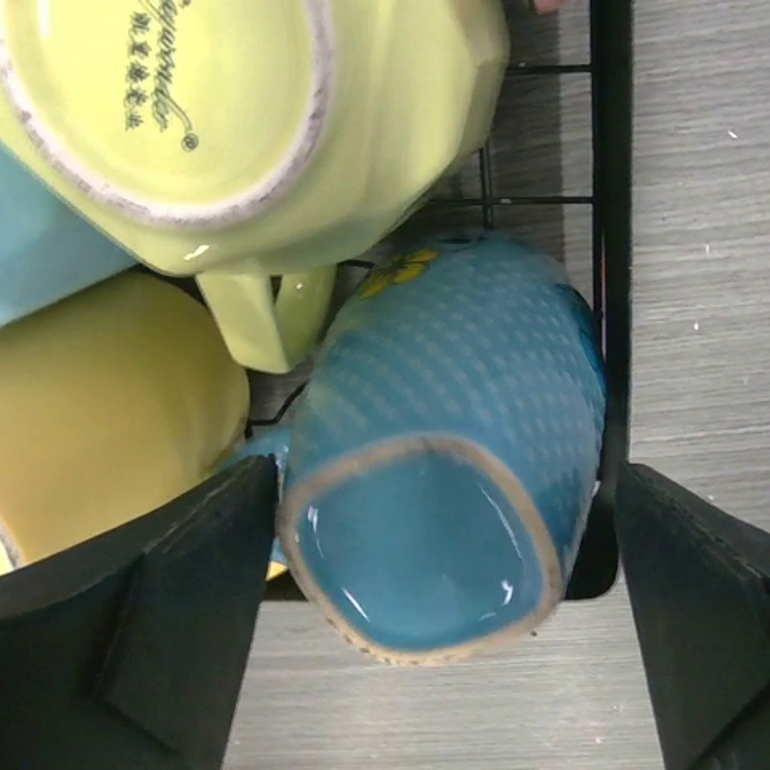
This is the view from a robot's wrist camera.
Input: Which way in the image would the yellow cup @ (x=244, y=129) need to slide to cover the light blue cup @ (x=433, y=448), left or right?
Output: right
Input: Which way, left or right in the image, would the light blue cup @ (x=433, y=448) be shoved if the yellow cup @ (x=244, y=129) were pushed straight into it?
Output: right
